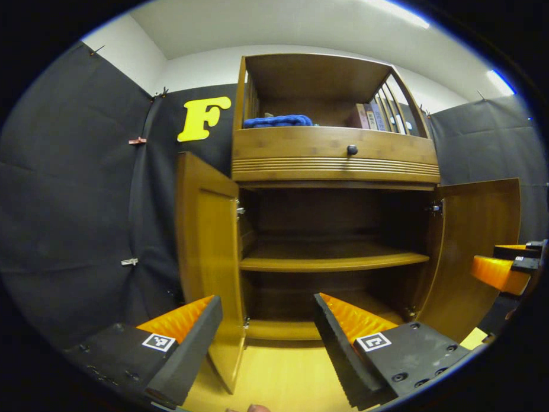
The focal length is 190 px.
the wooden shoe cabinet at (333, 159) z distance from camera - 41 centimetres
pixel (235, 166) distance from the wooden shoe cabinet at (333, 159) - 23 centimetres
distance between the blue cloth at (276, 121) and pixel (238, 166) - 19 centimetres
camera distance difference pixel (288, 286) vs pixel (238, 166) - 33 centimetres
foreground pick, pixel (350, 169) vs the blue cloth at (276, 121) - pixel (350, 169)
